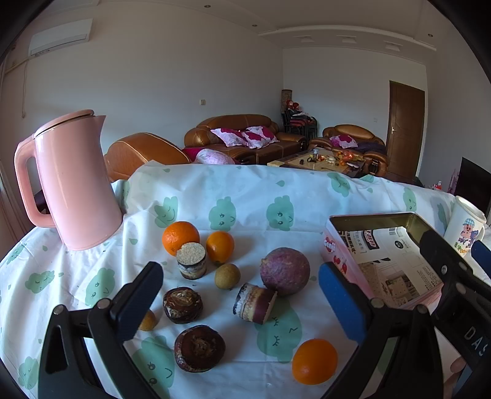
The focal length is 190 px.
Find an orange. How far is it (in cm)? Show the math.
Position in the image: (179, 233)
Edges: (163, 245), (195, 227)
Span in pixels = √((195 - 163)² + (245 - 227)²) = 37 px
True span ≈ 4.5 cm
Depth = focal length · true span / span in pixels = 190 · 4.5 / 37 = 23.1 cm
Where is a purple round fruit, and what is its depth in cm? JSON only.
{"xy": [285, 268], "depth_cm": 15.9}
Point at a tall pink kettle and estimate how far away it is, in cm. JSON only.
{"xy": [86, 215], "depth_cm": 22.4}
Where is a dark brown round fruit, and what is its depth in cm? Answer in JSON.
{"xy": [198, 346], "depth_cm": 11.0}
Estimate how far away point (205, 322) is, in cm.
15.1
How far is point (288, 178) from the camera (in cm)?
31.1
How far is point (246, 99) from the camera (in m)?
3.159
